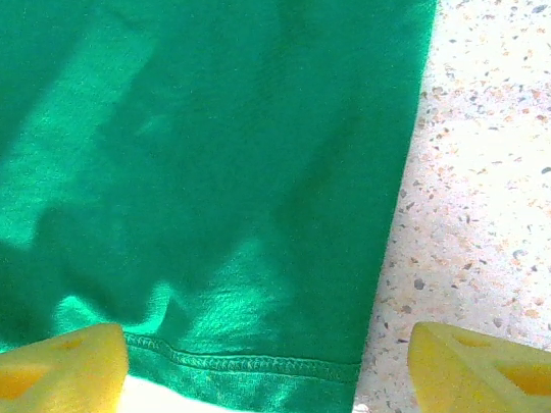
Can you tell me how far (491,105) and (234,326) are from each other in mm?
126

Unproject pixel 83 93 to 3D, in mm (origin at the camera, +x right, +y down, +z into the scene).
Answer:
(-89, -52, 180)

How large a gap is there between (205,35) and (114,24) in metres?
0.05

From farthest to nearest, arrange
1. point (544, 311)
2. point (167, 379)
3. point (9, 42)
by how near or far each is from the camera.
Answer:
point (9, 42) → point (167, 379) → point (544, 311)

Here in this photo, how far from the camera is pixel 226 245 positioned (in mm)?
161

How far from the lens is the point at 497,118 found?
14.6cm

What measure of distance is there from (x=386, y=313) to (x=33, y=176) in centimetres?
16.4

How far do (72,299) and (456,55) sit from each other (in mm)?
185

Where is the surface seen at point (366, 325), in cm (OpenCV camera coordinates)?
(3.4, 4.4, 15.0)

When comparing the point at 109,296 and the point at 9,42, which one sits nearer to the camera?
the point at 109,296

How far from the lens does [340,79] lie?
15.8 centimetres

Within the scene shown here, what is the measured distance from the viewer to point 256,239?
0.521ft

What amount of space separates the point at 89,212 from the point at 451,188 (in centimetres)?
15.2

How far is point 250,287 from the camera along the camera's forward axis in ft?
0.51

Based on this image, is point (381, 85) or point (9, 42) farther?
point (9, 42)

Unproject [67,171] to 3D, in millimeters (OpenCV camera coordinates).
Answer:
(-95, -16, 178)

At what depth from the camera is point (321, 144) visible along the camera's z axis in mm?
158

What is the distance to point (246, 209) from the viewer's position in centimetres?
16.2

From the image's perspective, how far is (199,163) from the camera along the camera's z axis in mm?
168

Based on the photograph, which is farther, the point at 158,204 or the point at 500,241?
the point at 158,204

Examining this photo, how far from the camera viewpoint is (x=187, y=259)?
0.535 feet

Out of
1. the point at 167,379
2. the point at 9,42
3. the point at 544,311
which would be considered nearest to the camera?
the point at 544,311

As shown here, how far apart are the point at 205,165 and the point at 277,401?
3.84 inches
